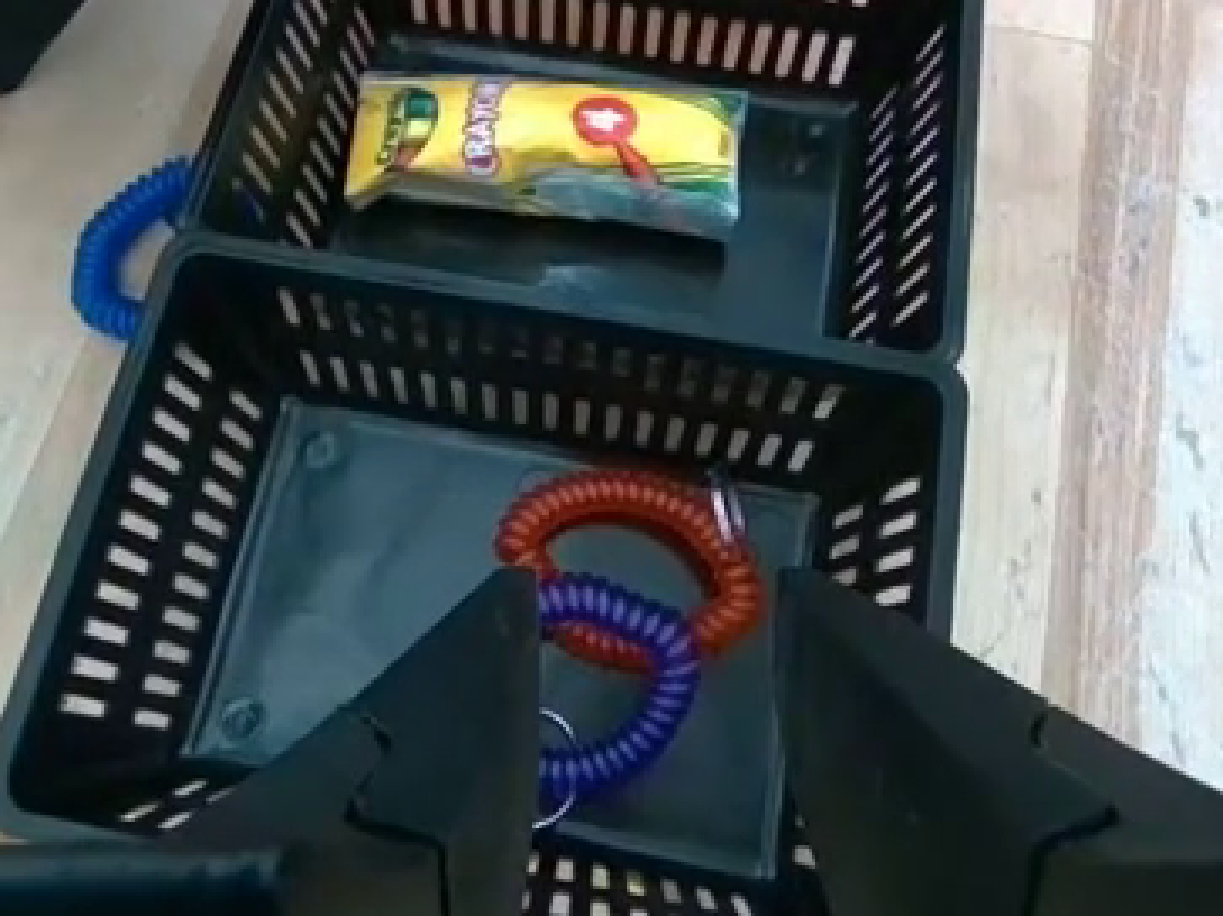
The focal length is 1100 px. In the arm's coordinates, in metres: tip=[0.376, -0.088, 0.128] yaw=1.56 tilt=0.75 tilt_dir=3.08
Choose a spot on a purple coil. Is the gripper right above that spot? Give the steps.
Purple coil: at (587, 769)
Going straight down, the gripper lands at: (575, 742)
Gap right in the image ≈ 0.003 m
Gap up in the image ≈ -0.005 m
Image right, in the arm's axes = (cos(yaw), sin(yaw)) = (cos(1.56), sin(1.56)) = (0.011, 1.000)
Image up, in the arm's axes = (-sin(yaw), cos(yaw)) = (-1.000, 0.011)
Move = gap right × image right + gap up × image up = 0.003 × (0.011, 1.000) + (-0.005) × (-1.000, 0.011) = (0.005, 0.003) m
New position = tip + move = (0.376, -0.088) + (0.005, 0.003) = (0.381, -0.085) m
Distance to move = √(0.005² + 0.003²) = 0.006 m
Lined up (within 0.02 m)? 0.006 < 0.02, so yes
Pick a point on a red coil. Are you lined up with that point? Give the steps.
Red coil: at (624, 500)
Going straight down, the gripper lands at: (575, 742)
Gap right in the image ≈ 0.011 m
Gap up in the image ≈ 0.050 m
Image right, in the arm's axes = (cos(yaw), sin(yaw)) = (cos(1.56), sin(1.56)) = (0.011, 1.000)
Image up, in the arm's axes = (-sin(yaw), cos(yaw)) = (-1.000, 0.011)
Move = gap right × image right + gap up × image up = 0.011 × (0.011, 1.000) + 0.050 × (-1.000, 0.011) = (-0.050, 0.012) m
New position = tip + move = (0.376, -0.088) + (-0.050, 0.012) = (0.326, -0.076) m
Distance to move = √((-0.050)² + 0.012²) = 0.051 m
Lined up (within 0.02 m)? 0.051 ≥ 0.02, so no
